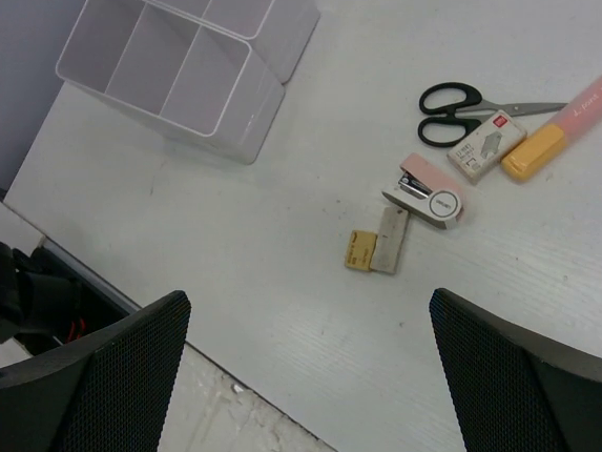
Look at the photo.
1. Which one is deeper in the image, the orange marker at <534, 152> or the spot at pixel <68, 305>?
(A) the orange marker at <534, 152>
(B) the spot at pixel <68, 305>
B
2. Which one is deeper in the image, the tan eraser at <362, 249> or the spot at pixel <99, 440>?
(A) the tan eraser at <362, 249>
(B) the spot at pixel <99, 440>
A
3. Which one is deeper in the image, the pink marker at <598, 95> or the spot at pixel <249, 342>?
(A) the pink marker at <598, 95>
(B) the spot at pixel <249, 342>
B
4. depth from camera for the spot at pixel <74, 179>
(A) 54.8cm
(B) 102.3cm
A
